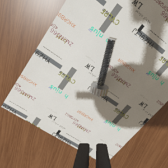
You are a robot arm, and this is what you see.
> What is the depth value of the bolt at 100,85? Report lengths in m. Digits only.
0.208
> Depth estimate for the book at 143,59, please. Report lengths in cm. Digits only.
20.8
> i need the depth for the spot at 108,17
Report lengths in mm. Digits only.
195
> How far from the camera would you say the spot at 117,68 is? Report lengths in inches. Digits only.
8.4
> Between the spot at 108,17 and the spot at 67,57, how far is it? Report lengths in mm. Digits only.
57
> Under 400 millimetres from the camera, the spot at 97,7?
Yes
